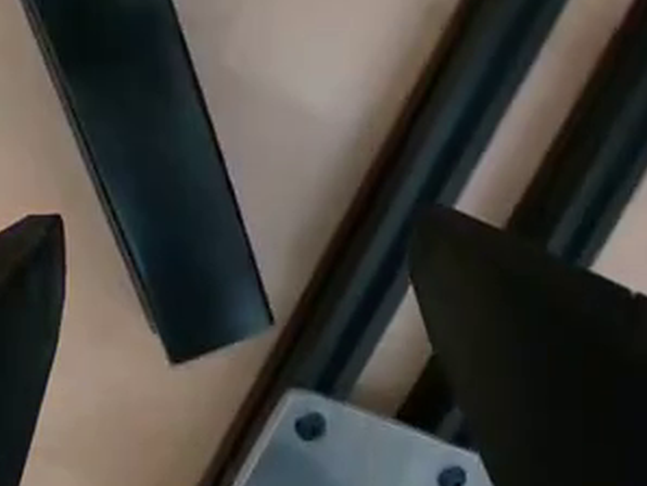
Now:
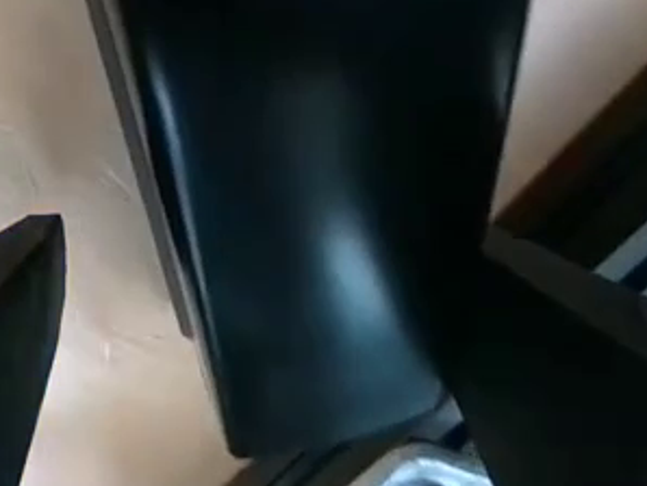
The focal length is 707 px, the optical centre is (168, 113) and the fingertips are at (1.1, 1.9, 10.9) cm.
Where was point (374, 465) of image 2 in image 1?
[278, 405]
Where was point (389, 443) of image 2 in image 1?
[285, 390]
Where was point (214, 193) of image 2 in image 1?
[128, 185]
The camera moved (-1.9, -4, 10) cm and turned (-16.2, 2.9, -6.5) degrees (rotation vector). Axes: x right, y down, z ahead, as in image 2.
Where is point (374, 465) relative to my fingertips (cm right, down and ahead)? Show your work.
Same point in image 1: (278, 405)
Lens distortion: small
Without the rotation = (278, 405) rotated by (16.2, -2.9, 6.5) degrees = (215, 197)
Shift in y = 197 - 465 = -268 px
Pixels from centre = 197 - 113 = 84 px
Depth = (focal length * move down - pixels from centre * move ahead) / shift = (707 * (-4) - 84 * 10) / (-268) = (-2828 - 840) / (-268) = -3668 / (-268) = 13.7 cm
Right of the camera = (x - centre x) * depth / focal length = (374 - 168) * 13.7 / 707 = 4.0 cm
Down from the camera = (y - centre y) * depth / focal length = (465 - 113) * 13.7 / 707 = 6.8 cm
From the fingertips = (right, down, depth) - fingertips = (4.0, 6.8, 13.7) - (1.1, 1.9, 10.9) = (2.9, 4.9, 2.8) cm
Would closing now pinch that exact spot? no
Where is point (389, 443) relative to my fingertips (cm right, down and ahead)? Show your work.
Same point in image 1: (285, 390)
Lens distortion: small
Without the rotation = (285, 390) rotated by (16.2, -2.9, 6.5) degrees = (223, 185)
Shift in y = 185 - 443 = -258 px
Pixels from centre = 185 - 113 = 72 px
Depth = (focal length * move down - pixels from centre * move ahead) / shift = (707 * (-4) - 72 * 10) / (-258) = (-2828 - 720) / (-258) = -3548 / (-258) = 13.8 cm
Right of the camera = (x - centre x) * depth / focal length = (389 - 168) * 13.8 / 707 = 4.3 cm
Down from the camera = (y - centre y) * depth / focal length = (443 - 113) * 13.8 / 707 = 6.4 cm
From the fingertips = (right, down, depth) - fingertips = (4.3, 6.4, 13.8) - (1.1, 1.9, 10.9) = (3.2, 4.5, 2.9) cm
Would closing now pinch that exact spot? no
